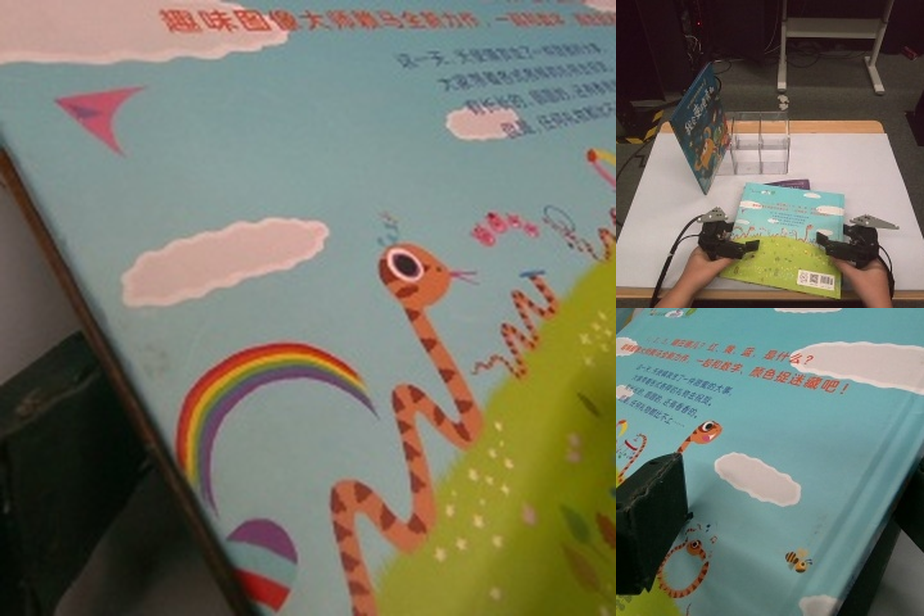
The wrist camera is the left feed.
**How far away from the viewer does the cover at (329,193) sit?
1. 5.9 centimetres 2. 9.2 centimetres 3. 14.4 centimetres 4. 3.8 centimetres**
2.

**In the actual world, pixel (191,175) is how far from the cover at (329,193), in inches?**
0.9 inches.

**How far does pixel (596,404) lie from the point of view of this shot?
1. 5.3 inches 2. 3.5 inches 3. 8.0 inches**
2.

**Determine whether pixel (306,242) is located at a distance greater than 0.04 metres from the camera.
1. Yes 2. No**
1.

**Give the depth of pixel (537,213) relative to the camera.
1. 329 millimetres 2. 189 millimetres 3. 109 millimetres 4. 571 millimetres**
3.

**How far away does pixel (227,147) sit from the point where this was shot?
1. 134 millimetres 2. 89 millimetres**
2.

